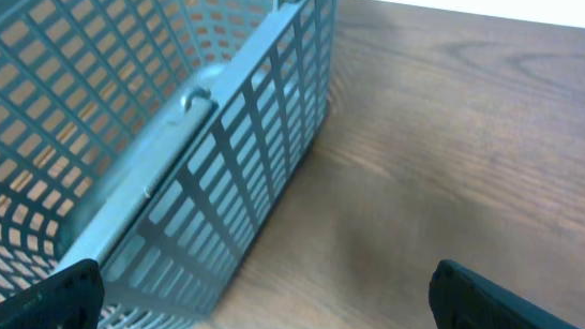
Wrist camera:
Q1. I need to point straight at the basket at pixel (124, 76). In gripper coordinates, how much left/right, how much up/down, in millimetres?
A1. Move the gripper 183 mm left and 34 mm down.

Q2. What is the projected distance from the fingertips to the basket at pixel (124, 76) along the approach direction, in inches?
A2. About 15.0 in, forward only.

